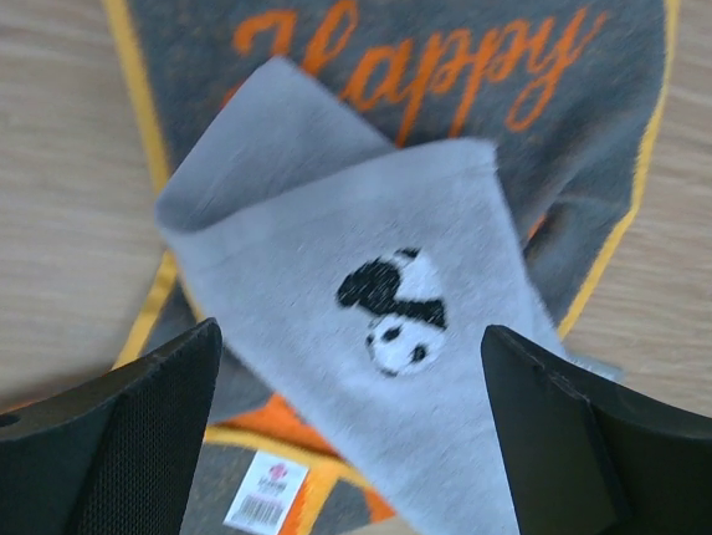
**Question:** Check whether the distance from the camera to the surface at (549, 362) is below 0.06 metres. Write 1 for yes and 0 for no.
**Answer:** 0

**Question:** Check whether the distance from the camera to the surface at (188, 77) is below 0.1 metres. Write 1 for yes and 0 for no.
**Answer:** 0

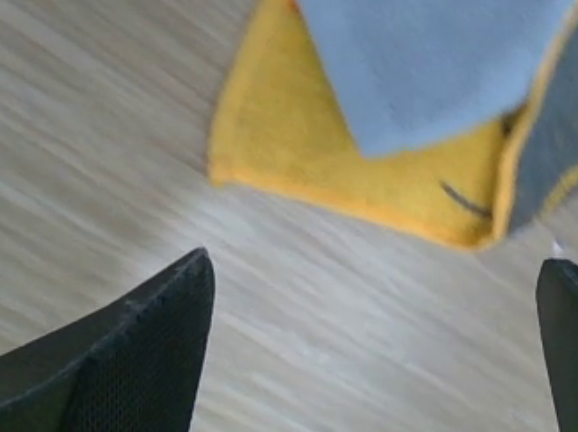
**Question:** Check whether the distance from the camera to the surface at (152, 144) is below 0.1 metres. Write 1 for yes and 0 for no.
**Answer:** 0

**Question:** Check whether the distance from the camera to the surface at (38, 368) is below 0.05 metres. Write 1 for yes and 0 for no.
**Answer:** 0

